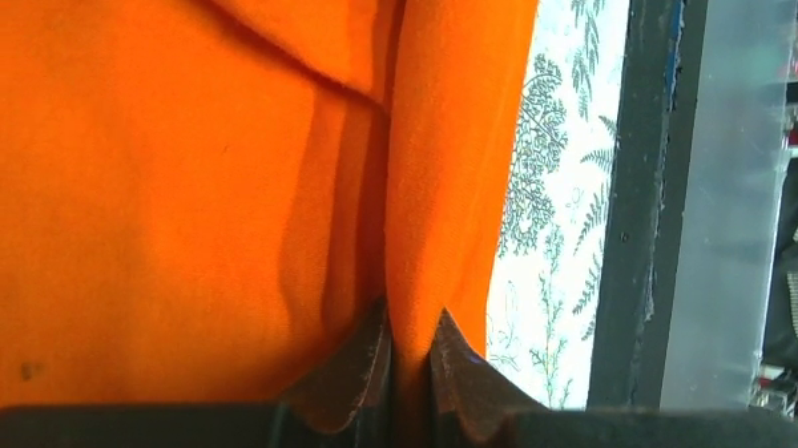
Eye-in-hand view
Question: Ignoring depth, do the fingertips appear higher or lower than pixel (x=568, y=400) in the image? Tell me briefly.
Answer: In the image, the fingertips appear higher than pixel (x=568, y=400).

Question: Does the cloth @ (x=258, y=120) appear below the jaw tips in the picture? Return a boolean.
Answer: False.

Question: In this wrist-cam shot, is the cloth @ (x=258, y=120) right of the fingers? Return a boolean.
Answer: False

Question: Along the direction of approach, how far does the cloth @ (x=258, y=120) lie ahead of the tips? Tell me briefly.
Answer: 1.1cm from the fingertips.

